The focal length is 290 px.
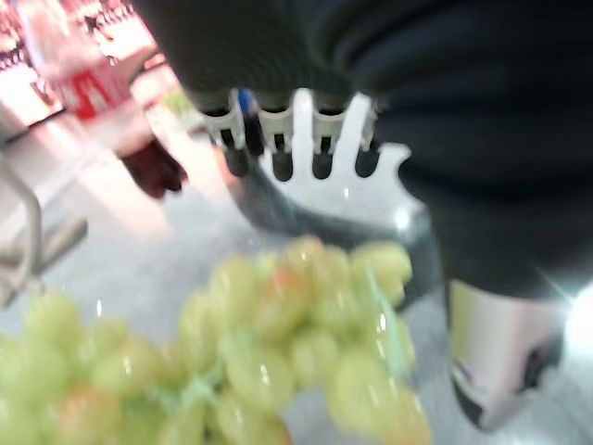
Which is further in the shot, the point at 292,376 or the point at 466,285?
the point at 292,376

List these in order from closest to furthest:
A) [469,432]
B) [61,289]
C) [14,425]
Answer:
[14,425] → [469,432] → [61,289]

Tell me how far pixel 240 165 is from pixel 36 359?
11.2 cm

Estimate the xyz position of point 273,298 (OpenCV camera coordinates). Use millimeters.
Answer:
(-12, 23, 115)

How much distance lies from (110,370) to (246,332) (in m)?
0.058

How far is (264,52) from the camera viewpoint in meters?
0.068

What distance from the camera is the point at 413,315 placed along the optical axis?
0.179 metres

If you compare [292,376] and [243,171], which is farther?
[243,171]

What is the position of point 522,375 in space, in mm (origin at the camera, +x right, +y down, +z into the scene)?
(54, 33, 71)

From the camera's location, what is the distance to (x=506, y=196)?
5.0 centimetres

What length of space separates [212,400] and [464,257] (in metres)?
0.099

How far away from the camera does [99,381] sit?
113 mm

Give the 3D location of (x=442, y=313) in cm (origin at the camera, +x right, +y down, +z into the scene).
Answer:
(8.5, 4.4, 17.5)

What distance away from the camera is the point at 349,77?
0.061 metres

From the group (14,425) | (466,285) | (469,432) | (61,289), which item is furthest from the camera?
(61,289)

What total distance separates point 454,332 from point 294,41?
81 mm

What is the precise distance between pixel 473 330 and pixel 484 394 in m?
0.023

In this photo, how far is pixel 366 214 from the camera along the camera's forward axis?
0.826 feet

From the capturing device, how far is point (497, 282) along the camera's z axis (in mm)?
60

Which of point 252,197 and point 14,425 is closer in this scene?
point 14,425

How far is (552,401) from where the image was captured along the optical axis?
0.425 ft

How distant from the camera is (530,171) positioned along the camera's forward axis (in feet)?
0.153

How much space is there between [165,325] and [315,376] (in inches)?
6.48
